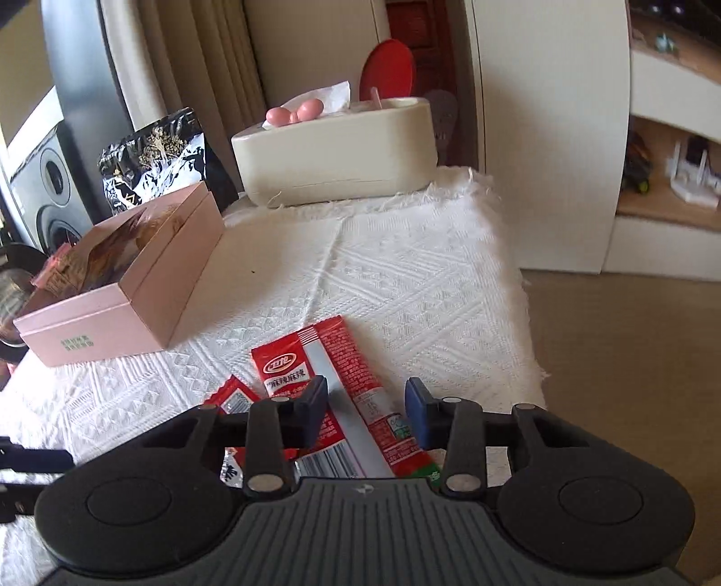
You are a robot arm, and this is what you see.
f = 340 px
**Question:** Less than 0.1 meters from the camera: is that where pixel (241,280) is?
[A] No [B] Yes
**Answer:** [A]

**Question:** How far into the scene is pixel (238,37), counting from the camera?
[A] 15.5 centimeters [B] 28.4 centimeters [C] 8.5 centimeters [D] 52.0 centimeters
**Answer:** [D]

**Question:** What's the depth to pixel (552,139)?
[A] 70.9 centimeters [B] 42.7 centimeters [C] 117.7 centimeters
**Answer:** [A]

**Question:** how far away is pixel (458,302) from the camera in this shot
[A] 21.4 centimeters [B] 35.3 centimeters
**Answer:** [A]

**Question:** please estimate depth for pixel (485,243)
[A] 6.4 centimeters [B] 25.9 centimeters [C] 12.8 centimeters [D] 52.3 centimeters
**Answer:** [B]

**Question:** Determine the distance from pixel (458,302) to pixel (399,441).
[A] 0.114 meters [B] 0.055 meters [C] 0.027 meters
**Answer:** [A]

